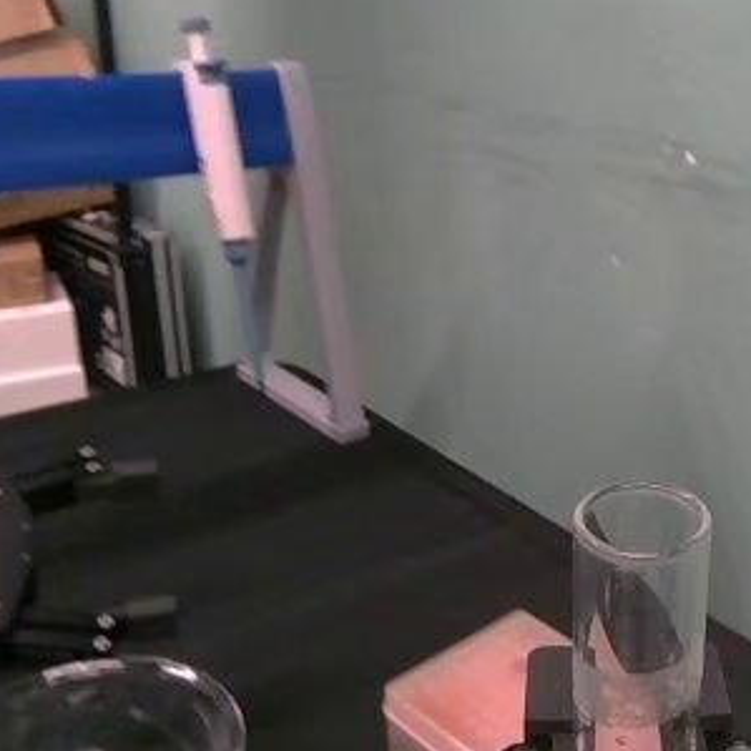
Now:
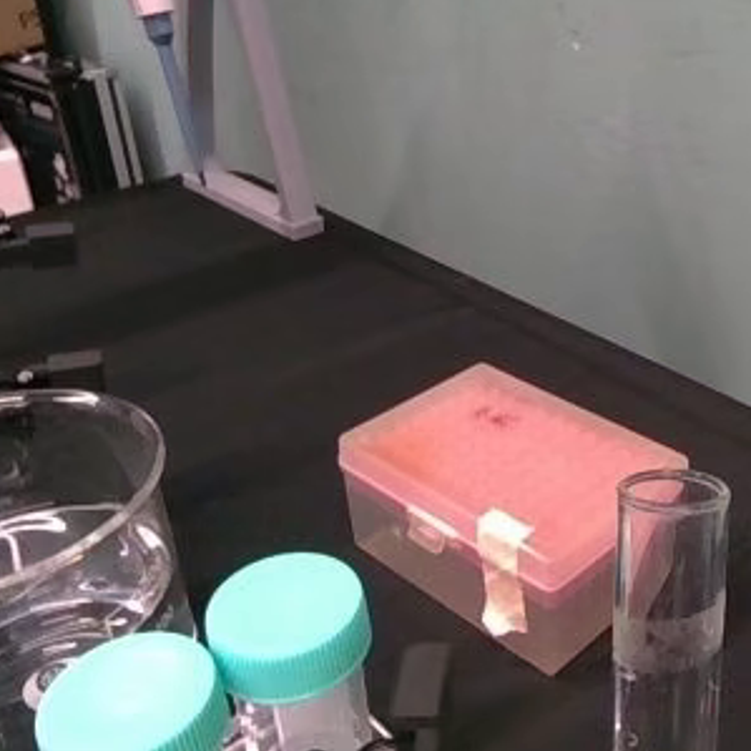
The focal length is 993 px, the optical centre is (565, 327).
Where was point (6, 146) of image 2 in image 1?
[61, 297]
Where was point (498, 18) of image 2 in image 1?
[543, 228]
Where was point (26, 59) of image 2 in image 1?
[89, 216]
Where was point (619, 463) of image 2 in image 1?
hidden
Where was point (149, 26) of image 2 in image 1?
[228, 248]
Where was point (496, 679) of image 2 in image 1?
out of view
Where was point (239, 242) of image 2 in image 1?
[289, 443]
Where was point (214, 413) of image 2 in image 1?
[261, 632]
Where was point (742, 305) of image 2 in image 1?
out of view
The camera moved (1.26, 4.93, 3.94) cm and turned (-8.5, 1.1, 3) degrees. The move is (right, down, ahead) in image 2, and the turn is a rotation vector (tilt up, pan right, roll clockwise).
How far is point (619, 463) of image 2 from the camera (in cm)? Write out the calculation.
Match in image 1: hidden, so can't triangulate
Depth ≈ 37.8 cm
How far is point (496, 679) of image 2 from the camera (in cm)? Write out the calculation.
Match in image 1: out of view, so can't triangulate
Depth ≈ 35.5 cm
